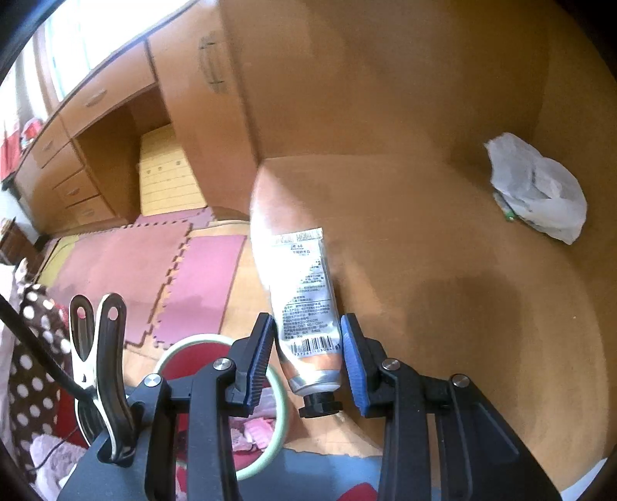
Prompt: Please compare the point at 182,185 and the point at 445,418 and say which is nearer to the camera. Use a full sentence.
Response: Of the point at 445,418 and the point at 182,185, the one nearer the lens is the point at 445,418.

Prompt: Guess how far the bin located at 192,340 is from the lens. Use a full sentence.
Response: The camera depth at the bin located at 192,340 is 344 mm.

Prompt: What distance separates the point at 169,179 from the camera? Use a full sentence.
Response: The z-distance from the camera to the point at 169,179 is 964 mm.

